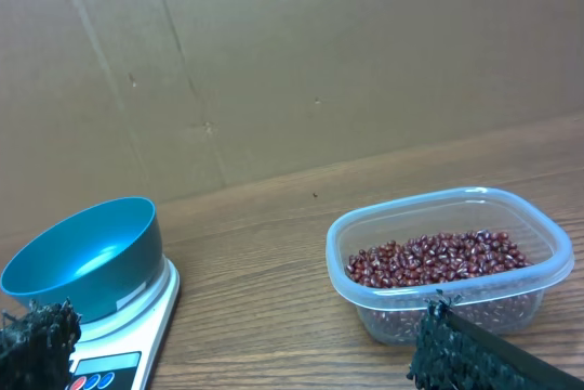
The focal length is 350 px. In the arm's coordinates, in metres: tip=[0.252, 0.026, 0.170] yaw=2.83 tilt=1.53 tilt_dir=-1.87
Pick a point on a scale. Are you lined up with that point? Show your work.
Scale: pixel (114, 359)
Where the gripper would land, going straight down: below the image
Gap right in the image ≈ -0.181 m
Gap up in the image ≈ 0.151 m
Image right, in the arm's axes = (cos(yaw), sin(yaw)) = (cos(2.83), sin(2.83)) = (-0.952, 0.307)
Image up, in the arm's axes = (-sin(yaw), cos(yaw)) = (-0.307, -0.952)
Move = gap right * image right + gap up * image up = -0.181 * (-0.952, 0.307) + 0.151 * (-0.307, -0.952) = (0.126, -0.199) m
New position = tip + move = (0.252, 0.026) + (0.126, -0.199) = (0.378, -0.173) m
Distance to move = sqrt(0.126^2 + (-0.199)^2) = 0.236 m
Lined up (within 0.02 m)? 0.236 >= 0.02, so no
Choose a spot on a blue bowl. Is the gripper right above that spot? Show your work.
Blue bowl: pixel (101, 275)
Where the gripper would land, going straight down: below the image
Gap right in the image ≈ -0.170 m
Gap up in the image ≈ 0.181 m
Image right, in the arm's axes = (cos(yaw), sin(yaw)) = (cos(2.83), sin(2.83)) = (-0.952, 0.307)
Image up, in the arm's axes = (-sin(yaw), cos(yaw)) = (-0.307, -0.952)
Move = gap right * image right + gap up * image up = -0.170 * (-0.952, 0.307) + 0.181 * (-0.307, -0.952) = (0.106, -0.225) m
New position = tip + move = (0.252, 0.026) + (0.106, -0.225) = (0.358, -0.199) m
Distance to move = sqrt(0.106^2 + (-0.225)^2) = 0.249 m
Lined up (within 0.02 m)? 0.249 >= 0.02, so no
